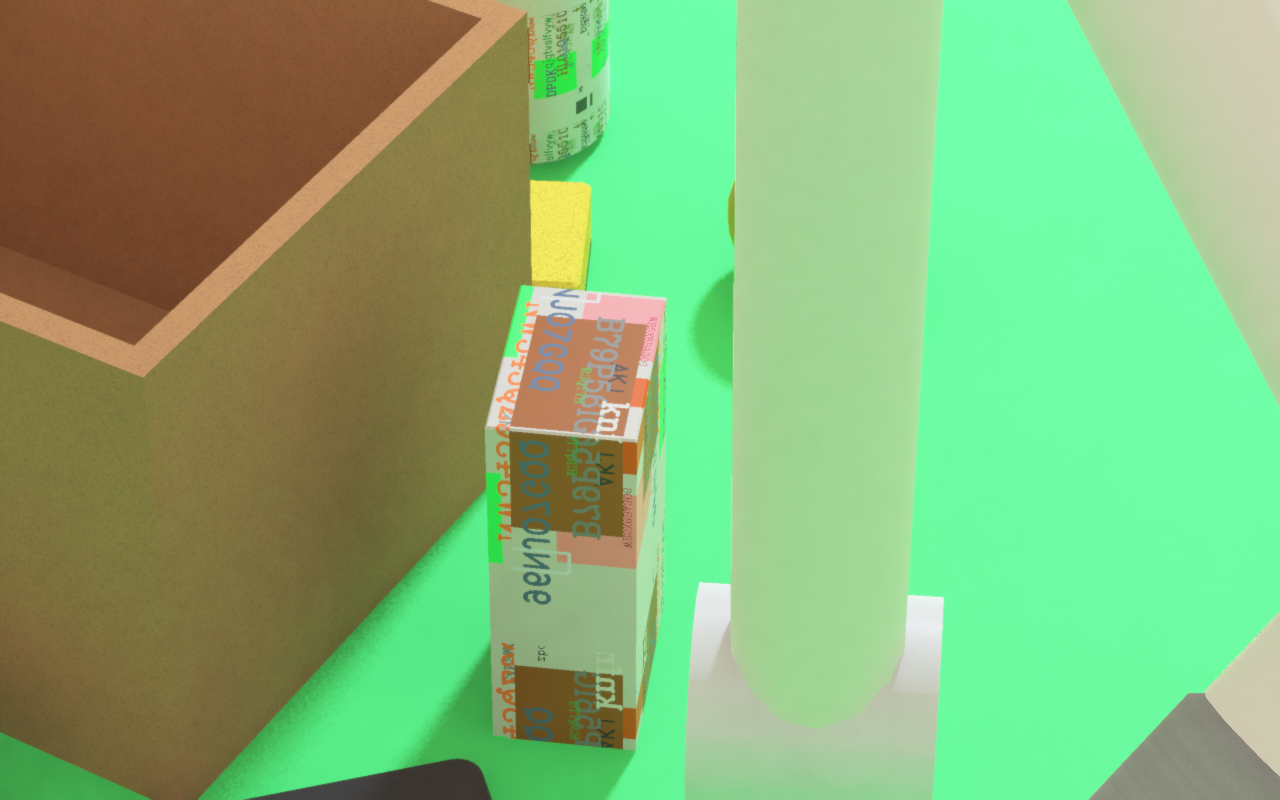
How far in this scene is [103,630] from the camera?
160.5 cm

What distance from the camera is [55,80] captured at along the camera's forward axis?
1.828 m

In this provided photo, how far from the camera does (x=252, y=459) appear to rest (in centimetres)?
159.9

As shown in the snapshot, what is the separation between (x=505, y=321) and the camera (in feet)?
5.757

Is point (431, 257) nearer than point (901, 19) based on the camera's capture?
No

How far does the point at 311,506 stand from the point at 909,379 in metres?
0.373

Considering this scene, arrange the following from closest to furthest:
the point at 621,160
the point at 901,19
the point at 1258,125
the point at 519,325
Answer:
the point at 1258,125
the point at 901,19
the point at 519,325
the point at 621,160

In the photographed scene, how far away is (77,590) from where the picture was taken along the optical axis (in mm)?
1599

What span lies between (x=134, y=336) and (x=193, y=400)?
1.075 ft

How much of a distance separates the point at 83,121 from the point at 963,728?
469 mm

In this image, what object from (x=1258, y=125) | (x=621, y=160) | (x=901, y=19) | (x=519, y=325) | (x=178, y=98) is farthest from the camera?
(x=621, y=160)

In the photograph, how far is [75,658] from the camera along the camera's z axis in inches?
63.99

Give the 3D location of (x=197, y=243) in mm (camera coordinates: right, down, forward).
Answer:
(-191, -68, 1841)

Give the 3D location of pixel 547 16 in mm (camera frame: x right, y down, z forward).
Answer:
(-41, -171, 1905)

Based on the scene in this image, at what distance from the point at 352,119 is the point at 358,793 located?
0.285 meters

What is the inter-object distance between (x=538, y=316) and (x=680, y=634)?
171mm

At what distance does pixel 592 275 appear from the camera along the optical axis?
190.3cm

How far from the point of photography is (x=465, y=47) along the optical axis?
5.441 ft

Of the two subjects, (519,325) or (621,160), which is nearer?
(519,325)

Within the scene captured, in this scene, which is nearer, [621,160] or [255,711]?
[255,711]

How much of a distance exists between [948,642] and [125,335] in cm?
39.8

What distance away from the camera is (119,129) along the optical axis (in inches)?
71.84

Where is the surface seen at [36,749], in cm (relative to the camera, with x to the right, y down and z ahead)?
(-23.7, 13.7, 167.4)
